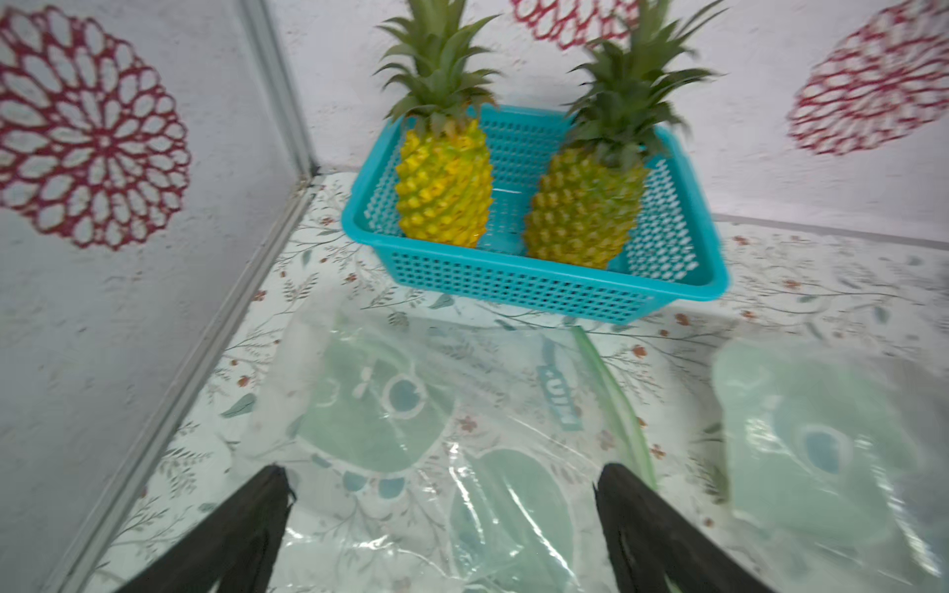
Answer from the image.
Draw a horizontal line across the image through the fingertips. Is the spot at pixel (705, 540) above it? No.
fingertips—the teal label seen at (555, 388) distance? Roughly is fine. About 26 cm from the teal label seen at (555, 388).
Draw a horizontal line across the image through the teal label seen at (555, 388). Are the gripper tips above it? No.
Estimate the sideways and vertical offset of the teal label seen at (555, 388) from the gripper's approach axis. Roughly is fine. The in-plane displacement from the gripper axis to the teal label seen at (555, 388) amounts to 10 cm right and 14 cm down.
